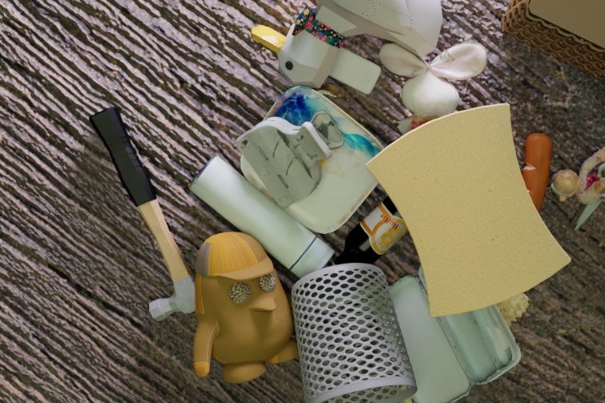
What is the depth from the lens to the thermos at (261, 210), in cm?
109.8
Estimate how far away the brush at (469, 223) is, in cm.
97.1
